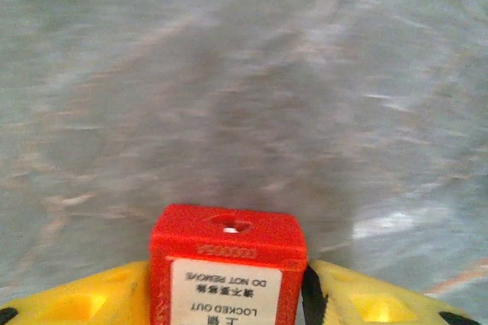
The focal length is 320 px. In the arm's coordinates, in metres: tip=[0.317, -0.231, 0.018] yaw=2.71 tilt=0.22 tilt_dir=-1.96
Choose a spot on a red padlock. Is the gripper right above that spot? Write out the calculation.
Red padlock: at (227, 245)
Spot straight below the gripper: (230, 278)
Gap right in the picture: about -0.001 m
Gap up in the picture: about 0.018 m
Picture right, in the arm's axes = (cos(yaw), sin(yaw)) = (cos(2.71), sin(2.71)) = (-0.908, 0.418)
Picture up, in the arm's axes = (-sin(yaw), cos(yaw)) = (-0.418, -0.908)
Move = gap right * picture right + gap up * picture up = -0.001 * (-0.908, 0.418) + 0.018 * (-0.418, -0.908) = (-0.007, -0.017) m
New position = tip + move = (0.317, -0.231) + (-0.007, -0.017) = (0.310, -0.248) m
Length of the move = sqrt((-0.007)^2 + (-0.017)^2) = 0.018 m
Lined up (within 0.02 m)? 0.018 < 0.02, so yes
